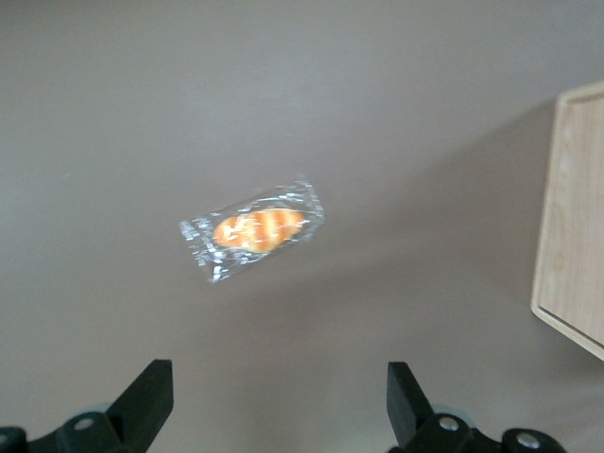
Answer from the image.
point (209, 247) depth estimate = 55.4 centimetres
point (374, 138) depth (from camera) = 53.3 centimetres
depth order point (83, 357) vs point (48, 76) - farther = point (83, 357)
